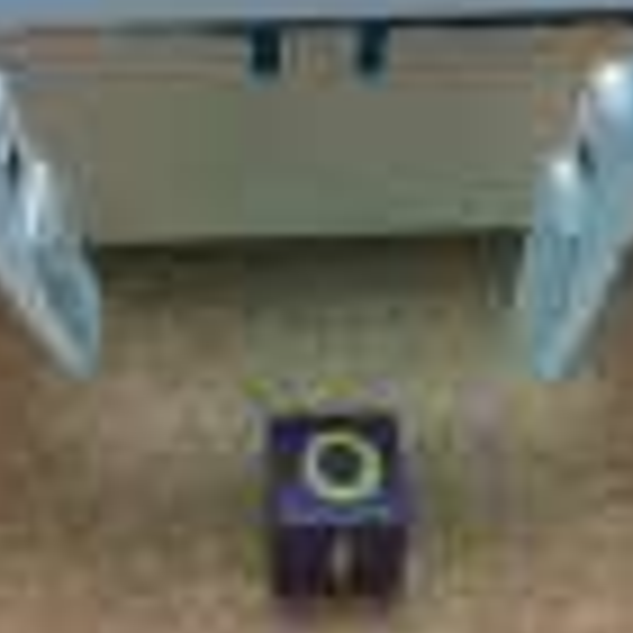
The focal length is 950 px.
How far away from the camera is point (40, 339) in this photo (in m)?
0.318

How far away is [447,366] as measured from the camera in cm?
31.9

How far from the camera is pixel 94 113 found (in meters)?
0.295

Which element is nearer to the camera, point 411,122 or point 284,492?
point 284,492

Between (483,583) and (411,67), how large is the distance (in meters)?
0.157

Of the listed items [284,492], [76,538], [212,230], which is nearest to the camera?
[284,492]

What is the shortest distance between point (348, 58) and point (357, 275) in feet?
0.278

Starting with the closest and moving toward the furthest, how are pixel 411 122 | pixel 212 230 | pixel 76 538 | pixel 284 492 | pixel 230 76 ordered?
1. pixel 284 492
2. pixel 76 538
3. pixel 230 76
4. pixel 411 122
5. pixel 212 230

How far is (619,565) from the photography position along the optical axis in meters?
0.268

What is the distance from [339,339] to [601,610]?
0.121 metres

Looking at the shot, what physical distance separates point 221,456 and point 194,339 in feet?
0.165

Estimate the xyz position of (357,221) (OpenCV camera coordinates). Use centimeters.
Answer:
(1.5, -3.4, 34.0)

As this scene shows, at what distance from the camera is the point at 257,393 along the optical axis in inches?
12.05

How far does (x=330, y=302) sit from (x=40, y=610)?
14.2 cm

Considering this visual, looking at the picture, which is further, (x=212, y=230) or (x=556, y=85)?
(x=212, y=230)

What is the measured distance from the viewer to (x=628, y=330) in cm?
33.5

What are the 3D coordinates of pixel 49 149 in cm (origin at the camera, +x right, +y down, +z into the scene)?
(-8.3, -5.2, 30.2)

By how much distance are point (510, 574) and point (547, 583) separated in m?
0.010

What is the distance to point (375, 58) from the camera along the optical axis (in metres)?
0.294

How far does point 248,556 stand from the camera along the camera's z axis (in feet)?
0.866

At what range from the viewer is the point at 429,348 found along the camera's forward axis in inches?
12.77

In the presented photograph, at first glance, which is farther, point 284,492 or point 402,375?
point 402,375

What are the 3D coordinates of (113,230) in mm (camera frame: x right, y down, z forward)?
(-69, -29, 327)
